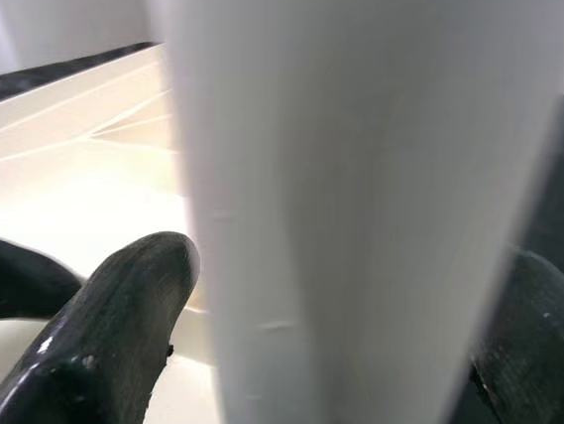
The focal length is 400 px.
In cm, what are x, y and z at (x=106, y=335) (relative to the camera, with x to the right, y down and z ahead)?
(-2.7, 1.9, 6.1)

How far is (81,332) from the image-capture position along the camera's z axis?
0.059 m

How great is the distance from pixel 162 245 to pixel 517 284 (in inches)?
2.70

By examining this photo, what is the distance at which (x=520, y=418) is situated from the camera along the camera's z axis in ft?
0.231

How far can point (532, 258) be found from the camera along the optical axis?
0.246ft

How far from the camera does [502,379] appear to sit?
73 mm

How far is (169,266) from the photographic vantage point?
8.3 centimetres

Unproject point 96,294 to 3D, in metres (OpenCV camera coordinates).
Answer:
(-0.030, 0.013, 0.064)

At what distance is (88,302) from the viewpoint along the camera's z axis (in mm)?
63

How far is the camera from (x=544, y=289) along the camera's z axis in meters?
0.069

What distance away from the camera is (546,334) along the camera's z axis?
0.067 m

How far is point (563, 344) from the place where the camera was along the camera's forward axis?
0.064 metres

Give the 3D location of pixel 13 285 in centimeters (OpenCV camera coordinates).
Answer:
(-8.6, 2.4, 12.8)
